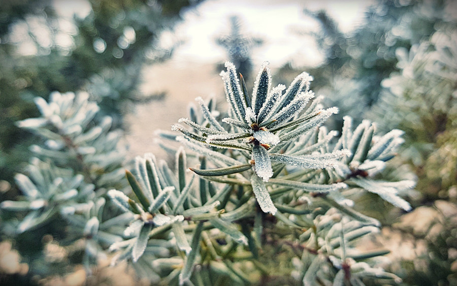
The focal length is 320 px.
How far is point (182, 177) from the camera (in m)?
0.119
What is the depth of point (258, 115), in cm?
9.1
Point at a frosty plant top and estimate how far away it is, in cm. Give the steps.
Pixel: (262, 128)
Edge pixels: (172, 128), (336, 112)
Apparent size = sqrt((336 - 172)^2 + (128 - 112)^2) = 165 px
Real size ≈ 4.8 cm
Distance from the camera = focal length * real size / apparent size = 320 * 4.8 / 165 = 9.3 cm
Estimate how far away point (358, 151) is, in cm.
11.5
